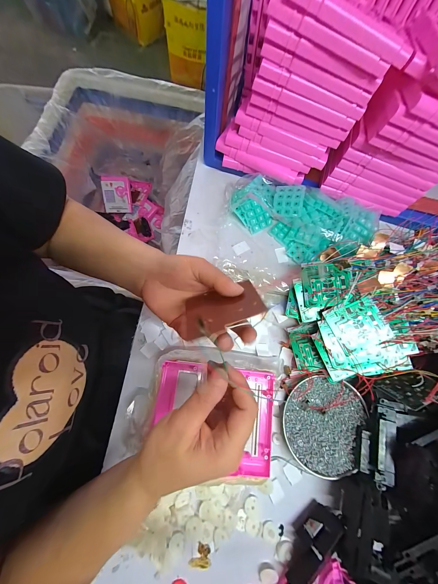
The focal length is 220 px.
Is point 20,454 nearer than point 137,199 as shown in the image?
Yes

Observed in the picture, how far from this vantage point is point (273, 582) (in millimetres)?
292

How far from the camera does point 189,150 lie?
83.0 centimetres

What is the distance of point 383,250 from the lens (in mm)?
348

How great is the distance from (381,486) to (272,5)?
2.023ft

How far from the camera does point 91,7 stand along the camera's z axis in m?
1.476

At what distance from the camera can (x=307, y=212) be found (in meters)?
0.399

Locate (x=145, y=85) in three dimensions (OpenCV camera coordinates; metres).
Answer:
(-0.277, -0.782, 0.835)

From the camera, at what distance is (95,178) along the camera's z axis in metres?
1.103

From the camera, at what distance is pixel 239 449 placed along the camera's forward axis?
0.175m

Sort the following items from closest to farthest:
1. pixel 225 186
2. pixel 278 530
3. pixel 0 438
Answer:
pixel 0 438
pixel 278 530
pixel 225 186

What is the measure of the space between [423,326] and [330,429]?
206 millimetres

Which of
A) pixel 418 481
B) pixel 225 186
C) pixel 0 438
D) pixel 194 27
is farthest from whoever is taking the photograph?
pixel 194 27

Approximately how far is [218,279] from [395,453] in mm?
324

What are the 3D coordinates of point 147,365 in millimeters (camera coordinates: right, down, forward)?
(-114, 118, 354)

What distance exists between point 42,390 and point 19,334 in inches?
2.23

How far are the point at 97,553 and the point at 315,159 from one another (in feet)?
1.861

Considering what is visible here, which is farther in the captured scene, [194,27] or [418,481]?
[194,27]

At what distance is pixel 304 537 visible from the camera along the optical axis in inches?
11.64

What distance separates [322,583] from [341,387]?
0.250 meters

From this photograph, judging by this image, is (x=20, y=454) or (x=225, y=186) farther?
(x=225, y=186)

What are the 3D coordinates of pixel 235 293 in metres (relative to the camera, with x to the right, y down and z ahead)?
(0.016, 0.002, 0.212)

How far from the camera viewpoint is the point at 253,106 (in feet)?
1.142
